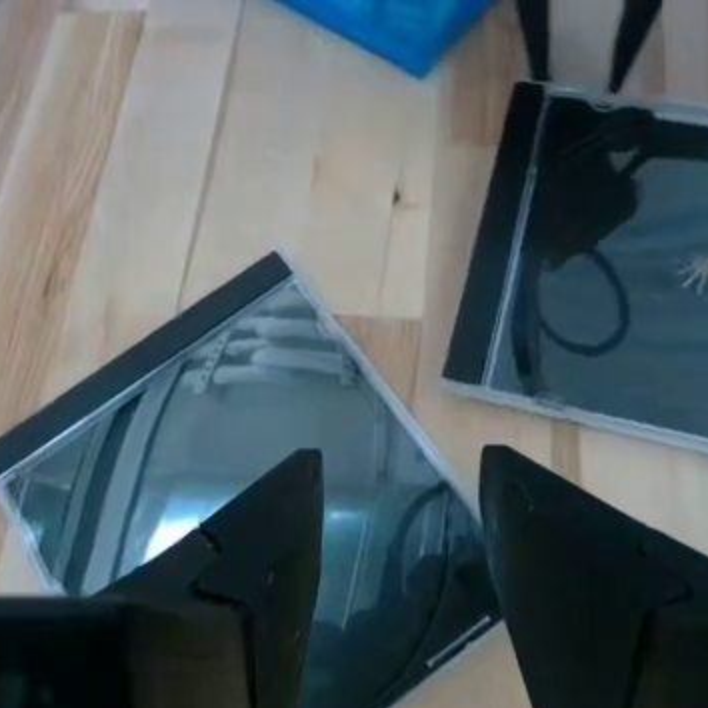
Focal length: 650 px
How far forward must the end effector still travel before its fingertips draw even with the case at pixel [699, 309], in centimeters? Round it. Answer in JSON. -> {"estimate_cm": 12}
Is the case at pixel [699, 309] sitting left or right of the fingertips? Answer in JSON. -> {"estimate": "right"}
